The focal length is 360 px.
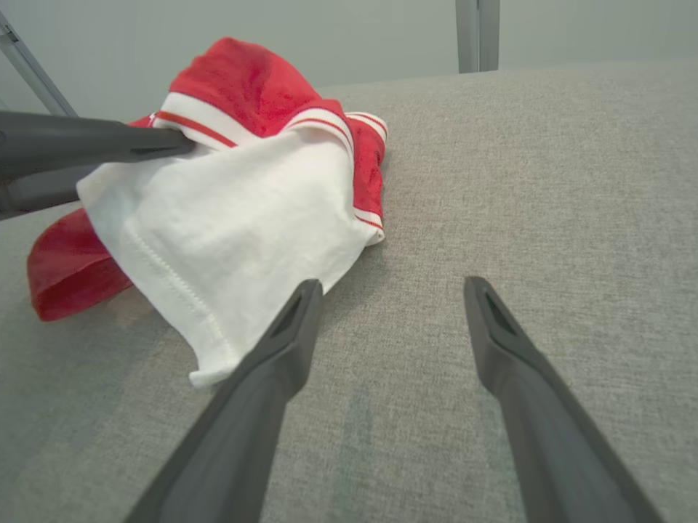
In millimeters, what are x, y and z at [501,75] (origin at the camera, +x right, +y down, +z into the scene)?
(128, -156, 289)

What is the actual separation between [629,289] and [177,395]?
0.193m

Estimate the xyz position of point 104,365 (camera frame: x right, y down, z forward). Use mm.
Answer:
(-125, 53, 190)

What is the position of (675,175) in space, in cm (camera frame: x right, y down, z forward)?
(16.7, -4.4, 16.6)

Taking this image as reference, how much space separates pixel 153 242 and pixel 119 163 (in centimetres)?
4.1

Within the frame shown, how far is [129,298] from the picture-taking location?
0.215 m

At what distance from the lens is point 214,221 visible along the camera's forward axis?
15.6 centimetres

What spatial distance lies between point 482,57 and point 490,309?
0.653 m

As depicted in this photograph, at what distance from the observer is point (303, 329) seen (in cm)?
9.1

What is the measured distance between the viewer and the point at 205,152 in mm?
167

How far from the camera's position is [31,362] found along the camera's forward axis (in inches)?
8.11

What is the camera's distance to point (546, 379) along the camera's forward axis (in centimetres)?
7.0

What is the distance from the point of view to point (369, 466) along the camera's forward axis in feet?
0.404

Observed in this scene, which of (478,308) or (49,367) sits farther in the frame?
(49,367)

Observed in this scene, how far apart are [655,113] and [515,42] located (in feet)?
1.515

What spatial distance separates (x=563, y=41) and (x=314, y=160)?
612mm

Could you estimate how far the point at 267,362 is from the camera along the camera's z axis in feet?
0.263

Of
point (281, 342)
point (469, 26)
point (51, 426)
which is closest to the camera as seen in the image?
point (281, 342)

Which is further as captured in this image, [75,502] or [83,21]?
[83,21]

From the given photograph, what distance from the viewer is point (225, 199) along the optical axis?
0.520 ft

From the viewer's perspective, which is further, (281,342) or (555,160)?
(555,160)

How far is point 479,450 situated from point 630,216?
5.12 inches

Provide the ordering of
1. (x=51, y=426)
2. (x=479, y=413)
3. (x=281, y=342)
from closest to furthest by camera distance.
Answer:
(x=281, y=342) < (x=479, y=413) < (x=51, y=426)
